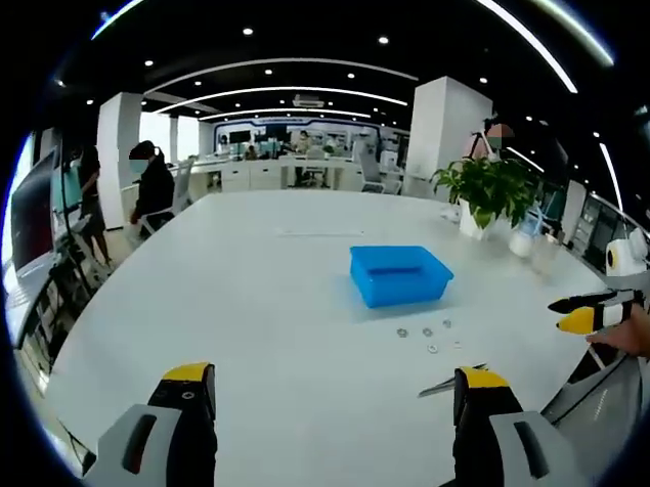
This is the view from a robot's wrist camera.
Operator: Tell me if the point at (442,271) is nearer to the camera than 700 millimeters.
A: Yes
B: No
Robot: A
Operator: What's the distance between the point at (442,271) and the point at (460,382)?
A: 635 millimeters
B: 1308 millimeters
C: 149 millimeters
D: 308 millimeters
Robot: D
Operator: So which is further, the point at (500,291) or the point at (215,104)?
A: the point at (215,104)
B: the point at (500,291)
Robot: A
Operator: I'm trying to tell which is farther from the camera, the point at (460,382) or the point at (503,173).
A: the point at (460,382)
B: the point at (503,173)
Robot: B
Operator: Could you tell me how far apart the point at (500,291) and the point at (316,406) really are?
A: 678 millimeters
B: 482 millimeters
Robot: B
